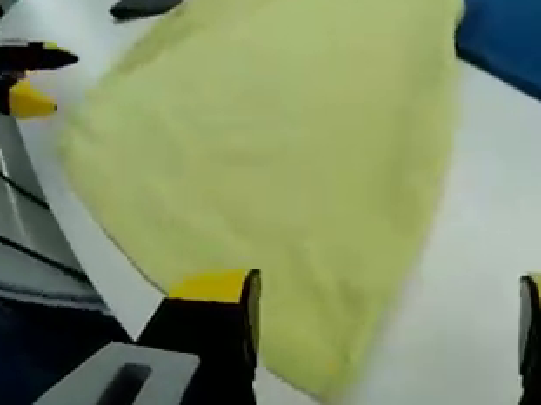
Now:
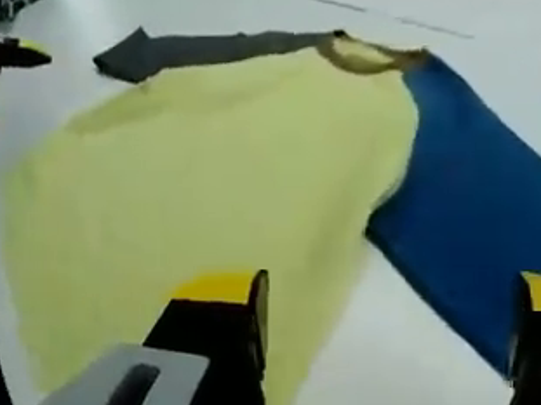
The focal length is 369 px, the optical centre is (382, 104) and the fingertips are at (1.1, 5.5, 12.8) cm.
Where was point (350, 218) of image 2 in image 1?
[435, 58]
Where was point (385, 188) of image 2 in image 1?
[455, 24]
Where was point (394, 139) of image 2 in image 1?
out of view
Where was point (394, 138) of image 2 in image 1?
out of view
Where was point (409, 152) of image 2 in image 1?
out of view
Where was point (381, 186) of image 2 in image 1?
[451, 24]
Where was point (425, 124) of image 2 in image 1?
out of view
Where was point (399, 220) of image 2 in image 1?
[477, 43]
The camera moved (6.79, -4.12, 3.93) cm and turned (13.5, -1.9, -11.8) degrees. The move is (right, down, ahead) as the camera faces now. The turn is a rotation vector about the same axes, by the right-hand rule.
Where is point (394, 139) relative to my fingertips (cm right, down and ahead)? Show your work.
Match in image 1: out of view, so can't triangulate
Depth ≈ 27.4 cm
Right of the camera = (x − centre x) × depth / focal length = (394 − 382) × 27.4 / 369 = 0.9 cm
Down from the camera = (y − centre y) × depth / focal length = (139 − 104) × 27.4 / 369 = 2.6 cm
From the fingertips = (right, down, depth) − fingertips = (0.9, 2.6, 27.4) − (1.1, 5.5, 12.8) = (-0.2, -2.9, 14.6) cm
Between the fingers? no
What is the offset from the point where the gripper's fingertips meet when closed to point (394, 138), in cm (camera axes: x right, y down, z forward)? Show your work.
Match in image 1: out of view, so can't triangulate
Depth ≈ 27.6 cm
Right of the camera = (x − centre x) × depth / focal length = (394 − 382) × 27.6 / 369 = 0.9 cm
Down from the camera = (y − centre y) × depth / focal length = (138 − 104) × 27.6 / 369 = 2.5 cm
From the fingertips = (right, down, depth) − fingertips = (0.9, 2.5, 27.6) − (1.1, 5.5, 12.8) = (-0.2, -3.0, 14.8) cm
Between the fingers? no
